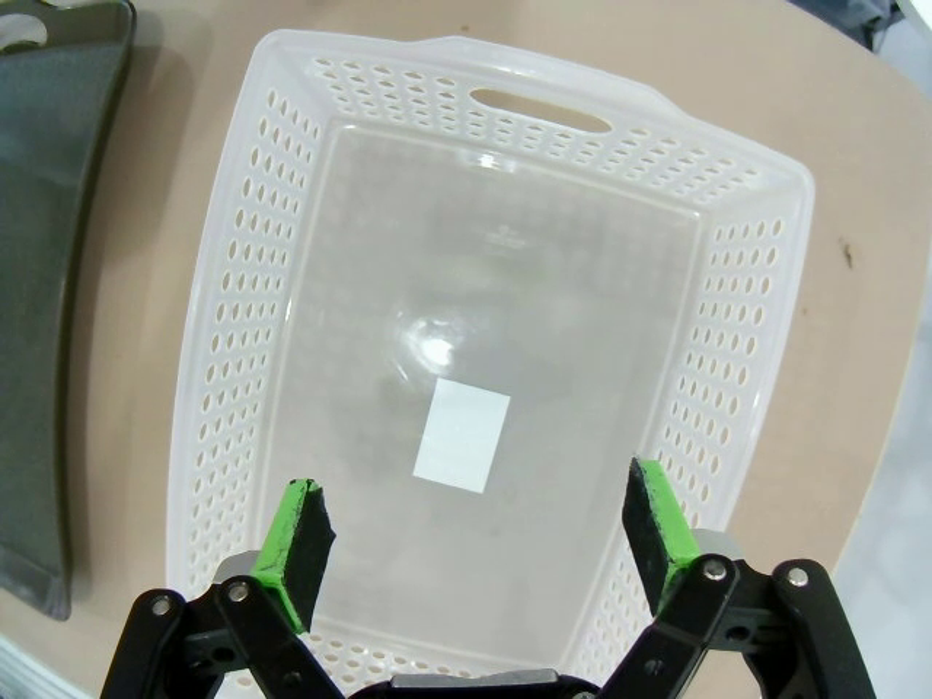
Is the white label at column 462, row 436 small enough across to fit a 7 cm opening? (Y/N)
Y
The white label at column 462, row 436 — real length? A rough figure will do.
5 cm
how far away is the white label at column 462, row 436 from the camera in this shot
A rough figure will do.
25 cm
